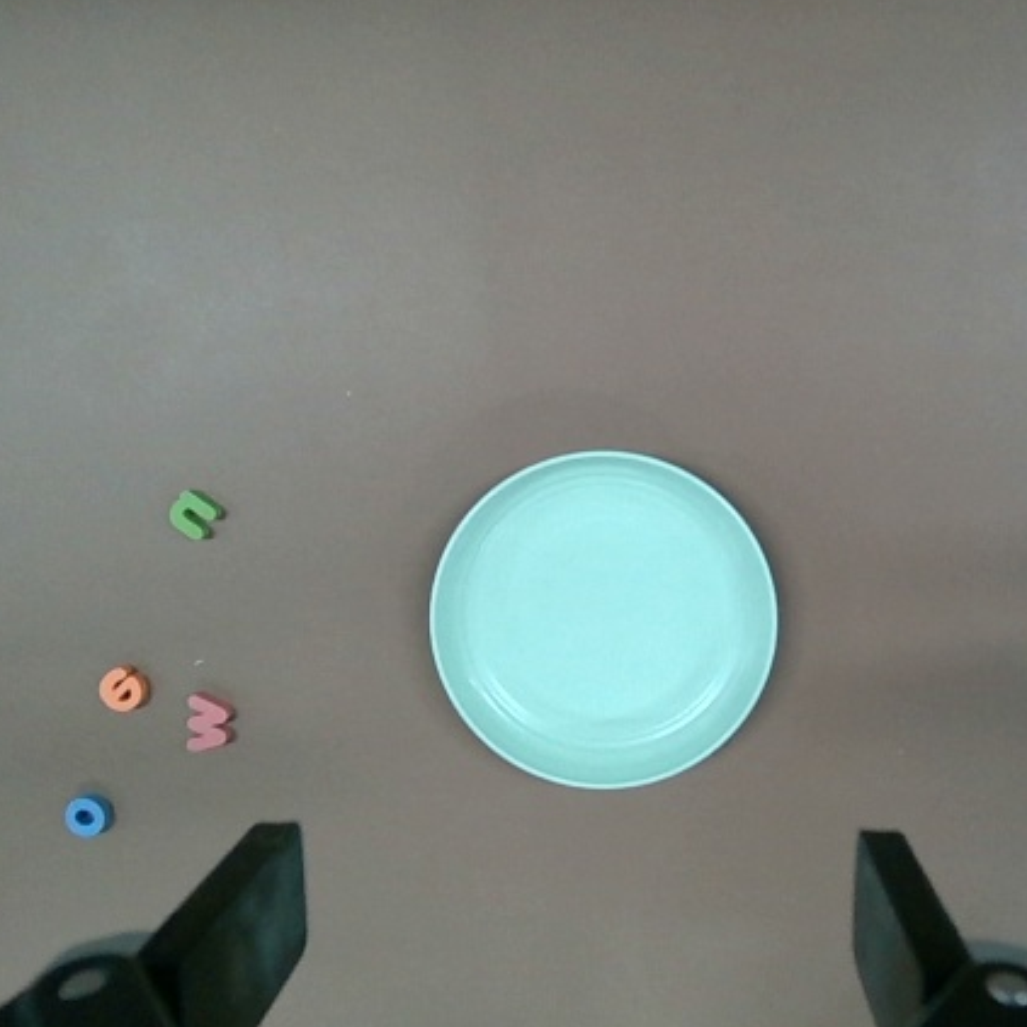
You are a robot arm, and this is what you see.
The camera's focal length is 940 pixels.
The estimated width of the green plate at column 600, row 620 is 7.9 in.
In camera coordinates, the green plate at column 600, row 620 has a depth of 22.0 in.
